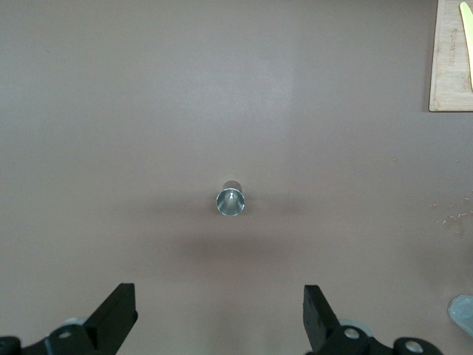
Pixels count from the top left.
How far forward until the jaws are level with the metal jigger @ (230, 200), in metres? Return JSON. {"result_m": 0.336}
